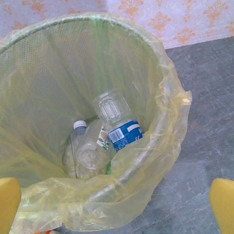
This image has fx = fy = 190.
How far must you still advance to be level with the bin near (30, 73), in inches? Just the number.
9.8
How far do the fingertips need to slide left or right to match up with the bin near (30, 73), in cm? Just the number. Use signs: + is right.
-14.3
